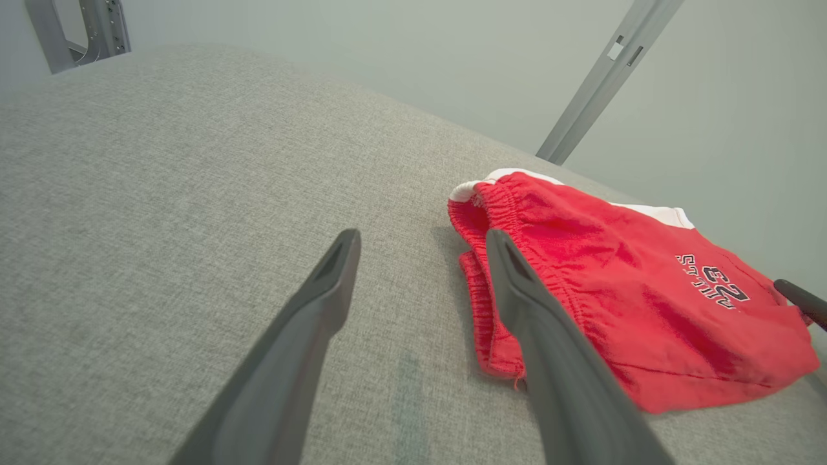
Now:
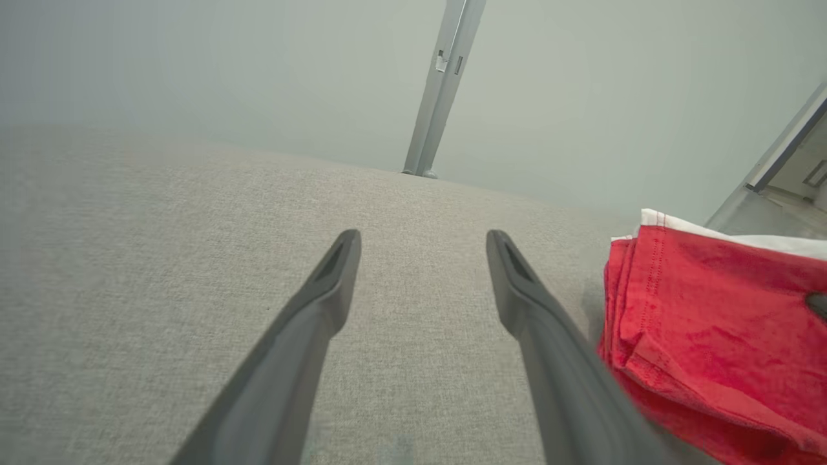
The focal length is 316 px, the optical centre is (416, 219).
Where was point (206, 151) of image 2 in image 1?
[381, 102]
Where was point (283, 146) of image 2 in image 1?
[418, 109]
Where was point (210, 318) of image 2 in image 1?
[416, 285]
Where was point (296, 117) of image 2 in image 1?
[441, 82]
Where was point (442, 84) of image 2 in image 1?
[609, 74]
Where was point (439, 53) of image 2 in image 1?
[618, 39]
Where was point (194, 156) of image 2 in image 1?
[372, 105]
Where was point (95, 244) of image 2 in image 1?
[302, 176]
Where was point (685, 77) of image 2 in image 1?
out of view
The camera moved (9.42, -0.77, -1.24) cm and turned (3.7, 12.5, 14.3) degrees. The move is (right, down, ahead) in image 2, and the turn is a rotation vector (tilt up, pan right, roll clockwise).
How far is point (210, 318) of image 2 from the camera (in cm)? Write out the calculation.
In image 1: (416, 285)
Lens distortion: small
Corrected for the turn = (416, 285) rotated by (-3.7, -12.5, -14.3) degrees = (366, 315)
Disparity in x = 366 − 210 = 156 px
Pixels from centre = 366 − 416 = -50 px
Depth = (focal length × move right − pixels from centre × move ahead) / disparity = (316 × 9.42 − (-50) × (-1.24)) / 156 = (2976.72 − 62) / 156 = 2914.72 / 156 = 18.7 cm
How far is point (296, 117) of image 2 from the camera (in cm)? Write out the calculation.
In image 1: (441, 82)
Lens distortion: small
Corrected for the turn = (441, 82) rotated by (-3.7, -12.5, -14.3) degrees = (341, 110)
Disparity in x = 341 − 296 = 45 px
Pixels from centre = 341 − 416 = -75 px
Depth = (focal length × move right − pixels from centre × move ahead) / disparity = (316 × 9.42 − (-75) × (-1.24)) / 45 = (2976.72 − 93) / 45 = 2883.72 / 45 = 64.1 cm
